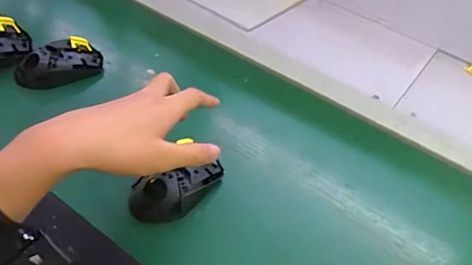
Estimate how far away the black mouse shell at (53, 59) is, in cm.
62.1
